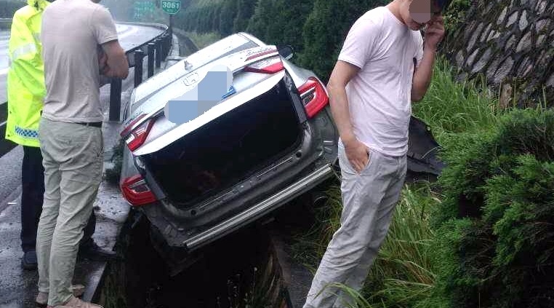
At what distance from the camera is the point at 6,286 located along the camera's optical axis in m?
4.39

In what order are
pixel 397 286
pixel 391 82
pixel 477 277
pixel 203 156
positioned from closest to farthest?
pixel 477 277 < pixel 391 82 < pixel 397 286 < pixel 203 156

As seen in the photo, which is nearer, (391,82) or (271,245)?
(391,82)

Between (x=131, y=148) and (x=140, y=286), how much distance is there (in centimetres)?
177

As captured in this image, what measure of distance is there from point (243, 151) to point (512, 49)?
346 centimetres

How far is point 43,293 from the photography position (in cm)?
413

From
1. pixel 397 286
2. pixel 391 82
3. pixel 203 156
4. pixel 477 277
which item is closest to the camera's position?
pixel 477 277

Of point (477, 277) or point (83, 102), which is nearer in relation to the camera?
point (477, 277)

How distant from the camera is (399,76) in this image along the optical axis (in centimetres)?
343

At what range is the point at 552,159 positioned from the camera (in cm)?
245

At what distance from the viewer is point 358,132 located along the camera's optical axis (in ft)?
11.2

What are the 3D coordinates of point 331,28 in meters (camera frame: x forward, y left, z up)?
(9.26, -0.68, 1.58)

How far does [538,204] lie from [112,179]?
207 inches

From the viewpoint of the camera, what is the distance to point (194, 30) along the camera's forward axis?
52.0m

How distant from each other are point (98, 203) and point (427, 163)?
2.76 meters

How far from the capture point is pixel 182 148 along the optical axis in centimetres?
478

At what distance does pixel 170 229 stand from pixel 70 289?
42.6 inches

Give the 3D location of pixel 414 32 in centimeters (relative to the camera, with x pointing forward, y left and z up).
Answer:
(352, -65, 58)

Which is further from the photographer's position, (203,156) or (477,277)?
(203,156)

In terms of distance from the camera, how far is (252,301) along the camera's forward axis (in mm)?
5596

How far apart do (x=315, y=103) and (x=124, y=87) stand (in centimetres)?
1028

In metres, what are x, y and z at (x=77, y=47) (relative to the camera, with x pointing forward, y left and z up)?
(3.74, 1.03, 0.55)

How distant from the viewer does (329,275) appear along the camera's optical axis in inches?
142
